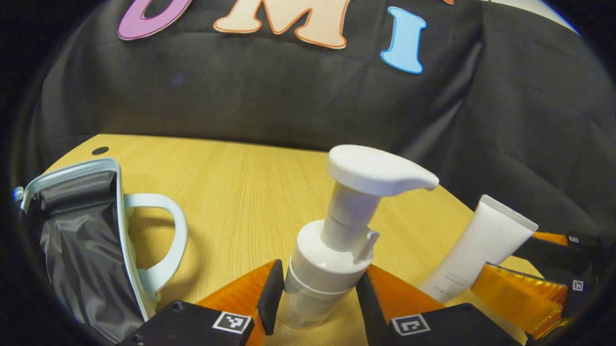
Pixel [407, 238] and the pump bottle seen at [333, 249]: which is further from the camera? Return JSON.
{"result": "pixel [407, 238]"}
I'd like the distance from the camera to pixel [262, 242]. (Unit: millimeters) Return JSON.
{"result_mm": 249}
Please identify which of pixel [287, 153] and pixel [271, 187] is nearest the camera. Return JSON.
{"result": "pixel [271, 187]"}
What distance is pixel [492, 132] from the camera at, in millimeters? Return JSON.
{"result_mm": 519}
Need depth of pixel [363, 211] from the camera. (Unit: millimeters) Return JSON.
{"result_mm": 83}
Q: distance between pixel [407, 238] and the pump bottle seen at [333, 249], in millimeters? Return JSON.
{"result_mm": 276}
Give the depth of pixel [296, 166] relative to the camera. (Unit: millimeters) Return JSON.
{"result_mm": 498}
